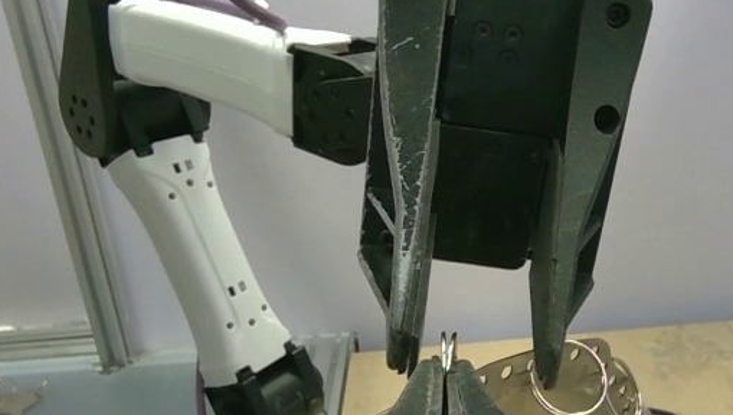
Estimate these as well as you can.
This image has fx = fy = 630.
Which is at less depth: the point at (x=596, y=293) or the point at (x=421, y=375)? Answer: Looks like the point at (x=421, y=375).
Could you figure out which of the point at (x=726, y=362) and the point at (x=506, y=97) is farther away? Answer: The point at (x=726, y=362), I'd say.
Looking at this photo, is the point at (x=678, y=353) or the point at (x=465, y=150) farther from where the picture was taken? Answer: The more distant is the point at (x=678, y=353).
